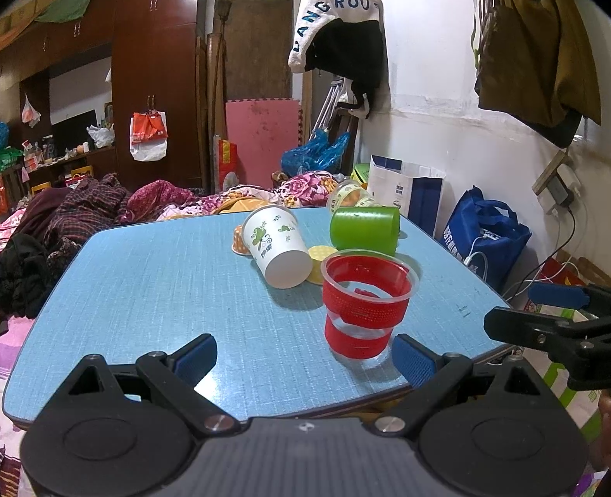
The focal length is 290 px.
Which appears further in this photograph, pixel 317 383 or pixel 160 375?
pixel 317 383

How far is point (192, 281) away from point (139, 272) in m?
0.081

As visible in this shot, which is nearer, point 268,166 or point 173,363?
point 173,363

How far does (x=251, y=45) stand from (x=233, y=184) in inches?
57.93

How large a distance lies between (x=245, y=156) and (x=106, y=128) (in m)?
1.470

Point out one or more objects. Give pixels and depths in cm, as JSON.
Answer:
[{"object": "blue tabletop", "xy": [156, 283], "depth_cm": 30.6}, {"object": "white paper cup", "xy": [276, 250], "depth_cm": 28.3}]

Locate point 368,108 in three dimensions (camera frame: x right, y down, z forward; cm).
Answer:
(33.1, -74.8, 139.0)

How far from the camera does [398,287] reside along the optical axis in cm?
22.4

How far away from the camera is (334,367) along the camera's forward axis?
21.9 centimetres

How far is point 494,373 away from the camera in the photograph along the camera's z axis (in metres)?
0.075

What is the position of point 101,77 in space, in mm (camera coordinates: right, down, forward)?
(-2040, -1792, 1988)

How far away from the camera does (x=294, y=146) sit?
2.846 meters

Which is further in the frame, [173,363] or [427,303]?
[427,303]

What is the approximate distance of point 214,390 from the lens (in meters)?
0.191

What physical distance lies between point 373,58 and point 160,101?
175.3 cm

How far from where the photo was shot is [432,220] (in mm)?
896

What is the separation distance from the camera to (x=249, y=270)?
0.339m

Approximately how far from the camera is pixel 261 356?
8.90 inches
